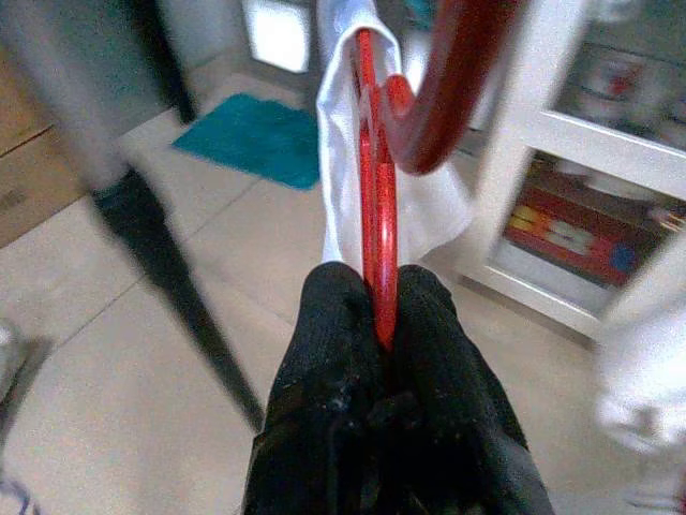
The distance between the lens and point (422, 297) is 79 millimetres.
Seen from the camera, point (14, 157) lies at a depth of 1003 millimetres.
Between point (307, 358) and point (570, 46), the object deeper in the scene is point (570, 46).
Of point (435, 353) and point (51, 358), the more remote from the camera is point (51, 358).
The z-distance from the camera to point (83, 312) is 956 millimetres.
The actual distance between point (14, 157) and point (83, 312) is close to 409 millimetres.
